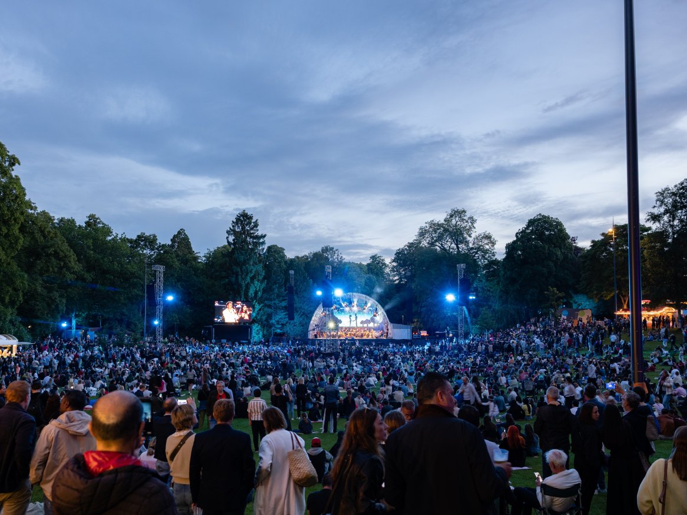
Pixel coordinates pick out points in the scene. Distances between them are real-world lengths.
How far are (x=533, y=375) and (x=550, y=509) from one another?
1712 centimetres

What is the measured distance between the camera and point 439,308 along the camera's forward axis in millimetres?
70749

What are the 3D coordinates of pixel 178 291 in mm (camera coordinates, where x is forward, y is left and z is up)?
(65290, 18290, -3792)

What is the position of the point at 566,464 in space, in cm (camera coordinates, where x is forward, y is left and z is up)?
(629, -239, -222)

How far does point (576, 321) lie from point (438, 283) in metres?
27.3

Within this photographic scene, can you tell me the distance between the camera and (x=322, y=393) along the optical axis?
18910 millimetres

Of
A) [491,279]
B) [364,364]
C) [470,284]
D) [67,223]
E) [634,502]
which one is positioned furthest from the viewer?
[491,279]

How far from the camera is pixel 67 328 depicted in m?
58.3

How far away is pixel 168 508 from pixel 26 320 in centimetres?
4676

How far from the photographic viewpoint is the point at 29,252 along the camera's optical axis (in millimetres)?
44664

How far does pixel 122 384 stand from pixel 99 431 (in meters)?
18.6

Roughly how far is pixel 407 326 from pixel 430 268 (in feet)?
45.0

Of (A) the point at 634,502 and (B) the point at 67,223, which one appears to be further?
(B) the point at 67,223

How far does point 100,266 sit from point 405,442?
5825 cm

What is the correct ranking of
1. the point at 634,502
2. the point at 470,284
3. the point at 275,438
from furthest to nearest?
the point at 470,284, the point at 634,502, the point at 275,438

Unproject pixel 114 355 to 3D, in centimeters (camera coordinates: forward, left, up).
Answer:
(3414, 1328, -567)

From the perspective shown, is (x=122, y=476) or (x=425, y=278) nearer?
(x=122, y=476)

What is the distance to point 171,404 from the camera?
7.37 metres

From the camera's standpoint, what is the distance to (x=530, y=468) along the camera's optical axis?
1035cm

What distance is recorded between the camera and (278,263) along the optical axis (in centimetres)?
6873

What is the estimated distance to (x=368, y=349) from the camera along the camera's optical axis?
132ft

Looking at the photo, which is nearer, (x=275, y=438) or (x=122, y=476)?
(x=122, y=476)

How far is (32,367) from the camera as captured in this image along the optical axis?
2768 centimetres
